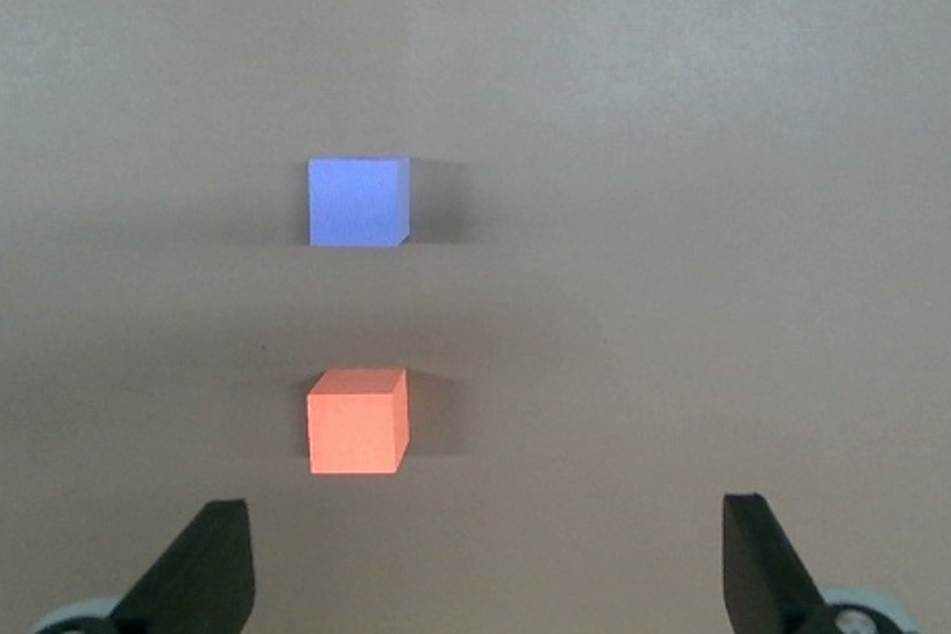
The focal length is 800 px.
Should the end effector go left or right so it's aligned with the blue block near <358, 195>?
My answer: left.
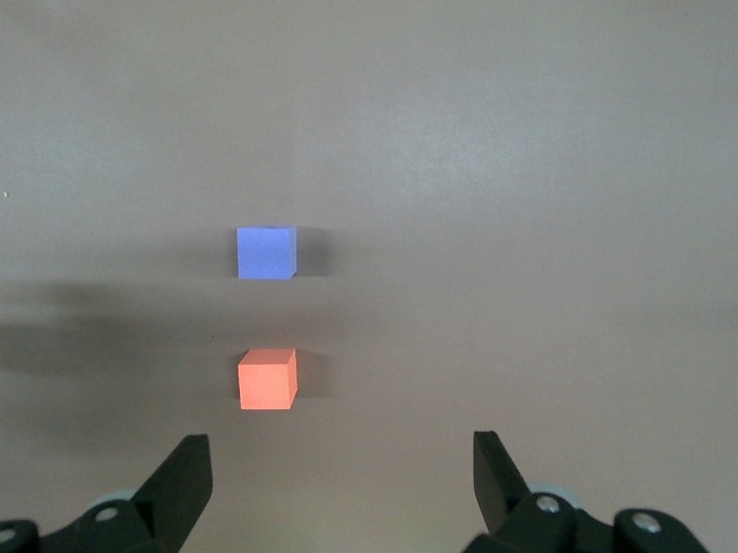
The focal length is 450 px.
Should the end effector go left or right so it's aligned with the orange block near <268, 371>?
My answer: left.
